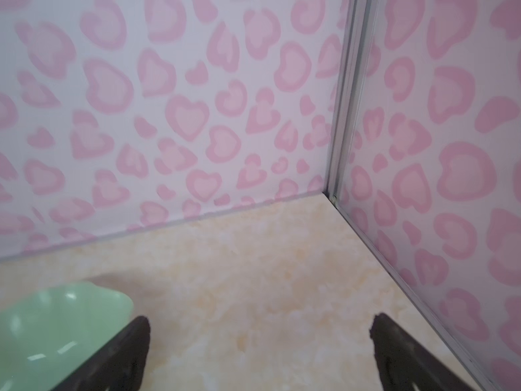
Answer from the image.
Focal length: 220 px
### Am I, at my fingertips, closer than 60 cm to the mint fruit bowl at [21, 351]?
Yes

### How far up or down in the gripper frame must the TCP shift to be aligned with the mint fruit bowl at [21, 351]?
Down by 18.3 cm

